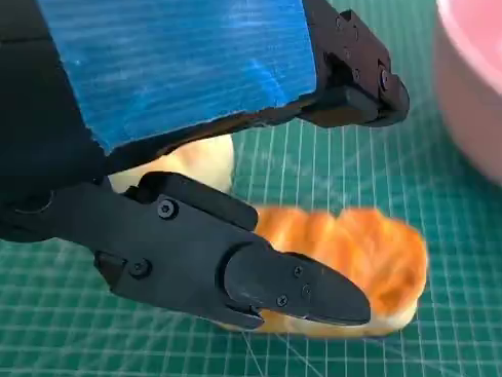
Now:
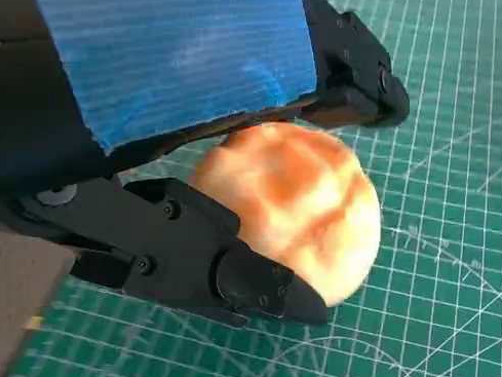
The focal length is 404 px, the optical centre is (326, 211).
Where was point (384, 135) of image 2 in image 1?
hidden
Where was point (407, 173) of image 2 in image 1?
hidden
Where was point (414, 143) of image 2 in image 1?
hidden
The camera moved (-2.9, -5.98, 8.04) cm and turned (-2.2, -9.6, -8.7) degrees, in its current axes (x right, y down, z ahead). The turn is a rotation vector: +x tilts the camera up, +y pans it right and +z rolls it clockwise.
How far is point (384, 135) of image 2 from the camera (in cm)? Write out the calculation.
Match in image 1: hidden, so can't triangulate
Depth by eye ≈ 21.2 cm
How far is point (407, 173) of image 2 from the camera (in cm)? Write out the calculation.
Match in image 1: hidden, so can't triangulate
Depth by eye ≈ 20.0 cm
